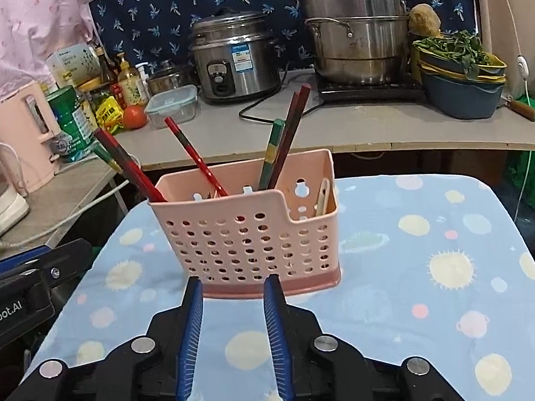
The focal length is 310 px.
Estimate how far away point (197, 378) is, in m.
0.283
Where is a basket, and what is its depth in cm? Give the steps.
Position in the image: (245, 236)
Endpoints: (168, 240), (336, 217)
Apparent span = √((336 − 168)² + (240 − 217)²) = 170 px
True span ≈ 17.6 cm
Distance from the camera = focal length × true span / apparent span = 310 × 17.6 / 170 = 32.1 cm
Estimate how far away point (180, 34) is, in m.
1.019
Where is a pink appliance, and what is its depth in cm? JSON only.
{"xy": [14, 127], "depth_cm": 56.2}
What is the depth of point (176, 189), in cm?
34.9
